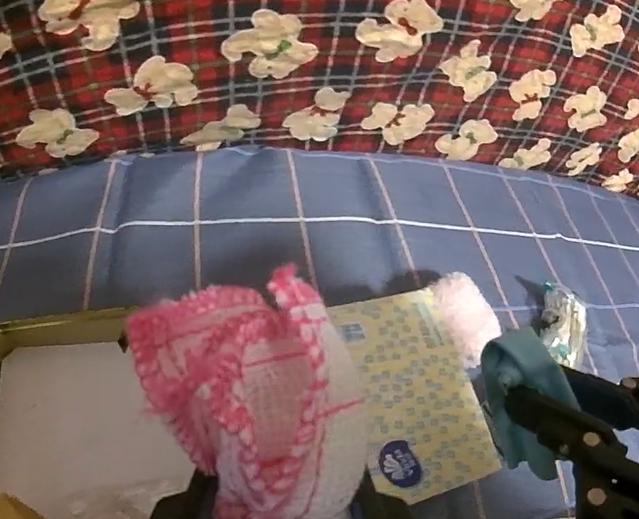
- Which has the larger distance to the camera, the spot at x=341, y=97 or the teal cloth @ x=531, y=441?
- The spot at x=341, y=97
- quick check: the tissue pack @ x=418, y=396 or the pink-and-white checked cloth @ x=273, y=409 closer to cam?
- The pink-and-white checked cloth
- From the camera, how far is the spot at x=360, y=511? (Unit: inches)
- 3.1 in
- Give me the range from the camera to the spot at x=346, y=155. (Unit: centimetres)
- 43.5 cm
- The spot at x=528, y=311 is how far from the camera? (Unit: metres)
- 0.360 m
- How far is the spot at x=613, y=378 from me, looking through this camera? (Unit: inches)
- 13.3 in
